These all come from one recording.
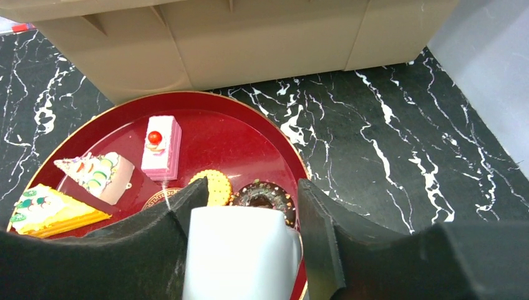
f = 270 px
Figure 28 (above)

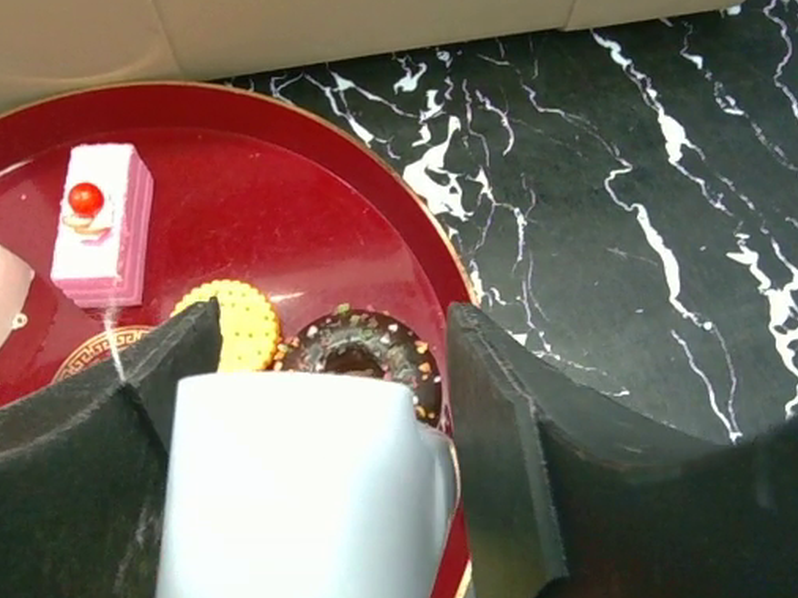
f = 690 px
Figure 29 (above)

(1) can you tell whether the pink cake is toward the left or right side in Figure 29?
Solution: left
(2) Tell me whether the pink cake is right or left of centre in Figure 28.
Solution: left
